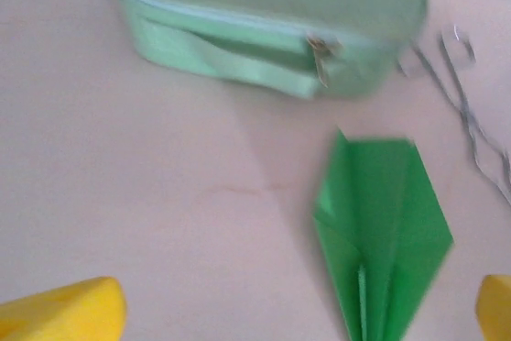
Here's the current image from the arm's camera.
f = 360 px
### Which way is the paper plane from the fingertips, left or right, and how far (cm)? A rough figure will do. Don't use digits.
Right by seven centimetres.

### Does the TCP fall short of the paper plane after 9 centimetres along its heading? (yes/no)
Yes.

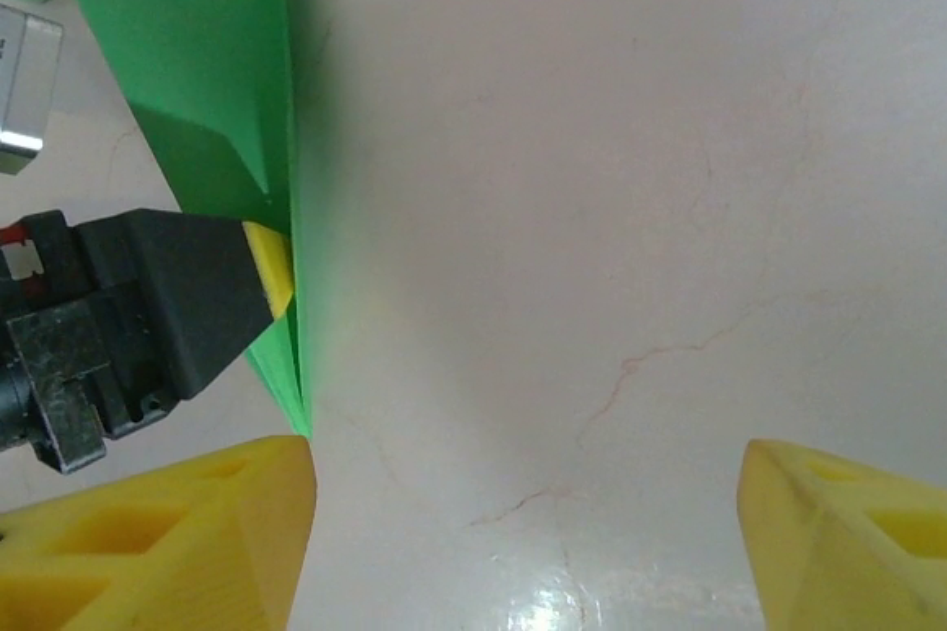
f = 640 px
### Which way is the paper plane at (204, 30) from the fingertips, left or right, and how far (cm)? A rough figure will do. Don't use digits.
Left by thirteen centimetres.

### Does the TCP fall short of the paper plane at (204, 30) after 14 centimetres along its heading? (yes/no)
Yes.

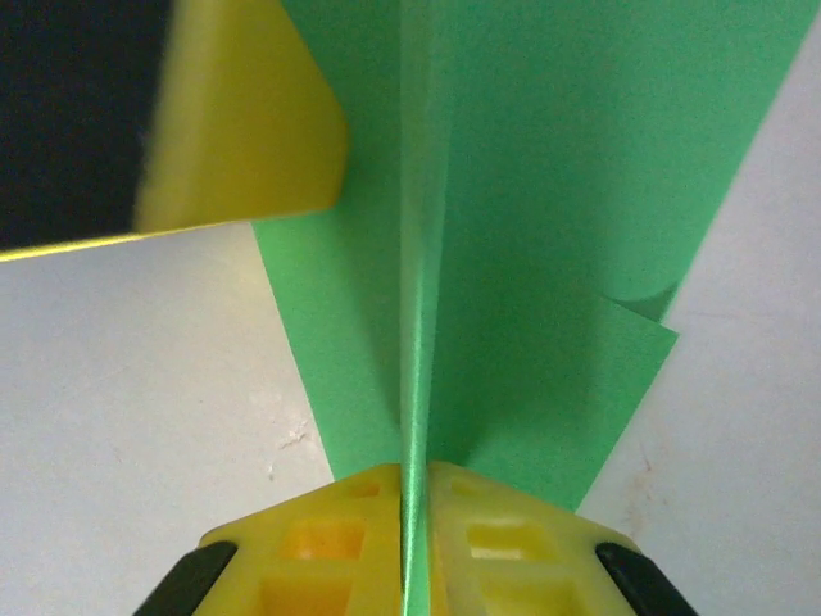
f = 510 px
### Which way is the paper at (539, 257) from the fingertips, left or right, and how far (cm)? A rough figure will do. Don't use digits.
Right by two centimetres.

